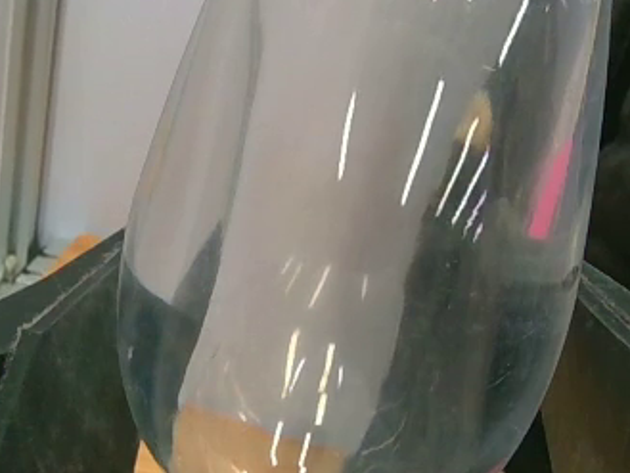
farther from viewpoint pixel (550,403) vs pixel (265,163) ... Pixel (550,403)
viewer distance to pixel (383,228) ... 8.8cm
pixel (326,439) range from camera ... 9.2cm
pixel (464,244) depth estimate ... 9.1cm
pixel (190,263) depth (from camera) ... 9.3cm
